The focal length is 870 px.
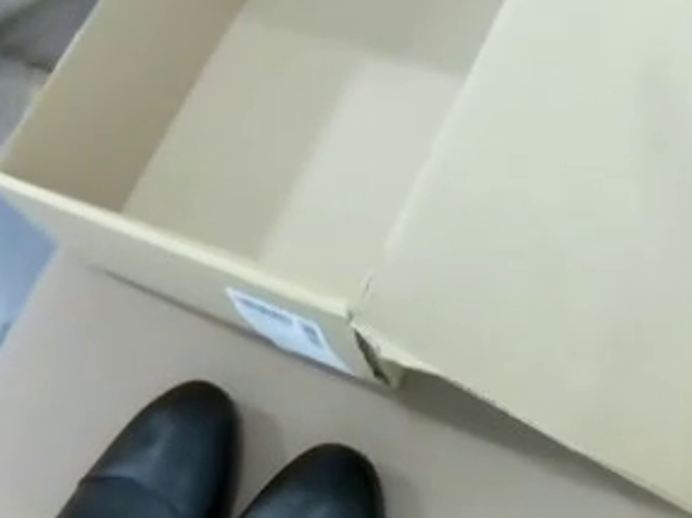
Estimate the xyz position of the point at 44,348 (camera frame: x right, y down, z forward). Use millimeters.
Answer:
(-184, 51, 509)

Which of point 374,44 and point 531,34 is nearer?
point 531,34

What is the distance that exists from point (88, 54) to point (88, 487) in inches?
9.28

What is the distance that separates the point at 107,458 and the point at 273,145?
213 mm

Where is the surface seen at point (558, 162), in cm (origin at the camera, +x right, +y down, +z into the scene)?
(9.7, -4.6, 39.1)

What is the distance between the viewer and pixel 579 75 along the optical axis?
40.6 centimetres

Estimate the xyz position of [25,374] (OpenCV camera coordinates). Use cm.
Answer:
(-19.6, 6.7, 50.4)

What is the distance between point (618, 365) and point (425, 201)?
4.74 inches

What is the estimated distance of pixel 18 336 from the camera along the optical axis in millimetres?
517

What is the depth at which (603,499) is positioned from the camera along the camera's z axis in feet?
1.335

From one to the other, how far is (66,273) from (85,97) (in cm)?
11.6

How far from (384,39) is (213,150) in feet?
0.426

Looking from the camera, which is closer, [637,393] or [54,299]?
[637,393]

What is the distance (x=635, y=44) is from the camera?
423 millimetres

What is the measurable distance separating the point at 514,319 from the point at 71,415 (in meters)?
0.271

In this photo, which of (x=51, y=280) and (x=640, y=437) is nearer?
(x=640, y=437)

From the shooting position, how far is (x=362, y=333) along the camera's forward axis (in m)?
0.347

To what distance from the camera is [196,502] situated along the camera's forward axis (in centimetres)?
42.1

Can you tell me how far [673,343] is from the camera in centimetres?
41.2

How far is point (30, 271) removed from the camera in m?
1.622

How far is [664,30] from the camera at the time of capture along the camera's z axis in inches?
17.03
